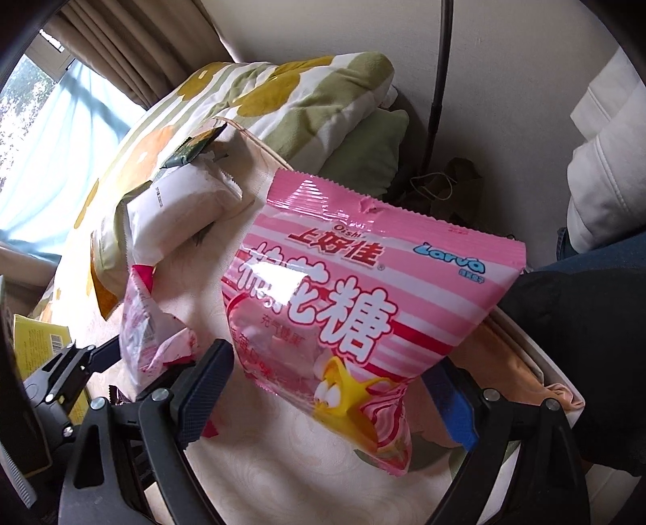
From the camera, how far is pixel (141, 169)?
Options: 1.713 m | 0.605 m | 1.018 m

0.605 m

Range to the pink striped marshmallow bag seen at (355, 306)?
Options: 0.101 m | 0.069 m | 0.149 m

0.069 m

Figure out the depth difference between the floral duvet seen at (282, 84) and the closer pixel (257, 396)
Options: 0.119 m | 0.259 m | 0.566 m

0.259 m

